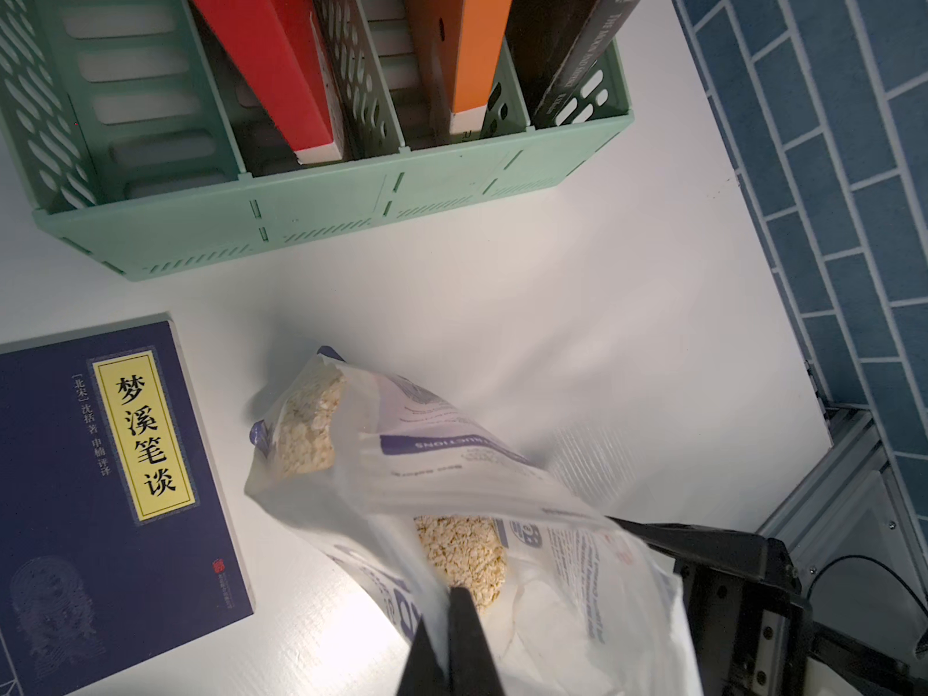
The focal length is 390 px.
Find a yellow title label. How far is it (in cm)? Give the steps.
Pixel: (130, 385)
Edges: (121, 357), (167, 511)
Size in the image = √((167 - 121)² + (511 - 357)²) = 161 px
Physical size ≈ 9.2 cm
Depth = focal length × physical size / size in the image = 390 × 9.2 / 161 = 22.3 cm
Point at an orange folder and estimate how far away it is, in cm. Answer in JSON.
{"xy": [458, 30], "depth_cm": 15.4}
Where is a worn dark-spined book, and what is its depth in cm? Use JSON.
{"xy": [559, 35], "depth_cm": 18.5}
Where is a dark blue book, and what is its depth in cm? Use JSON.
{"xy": [56, 433], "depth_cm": 22.3}
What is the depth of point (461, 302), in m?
0.309
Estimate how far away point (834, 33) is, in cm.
35.0
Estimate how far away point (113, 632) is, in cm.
23.2
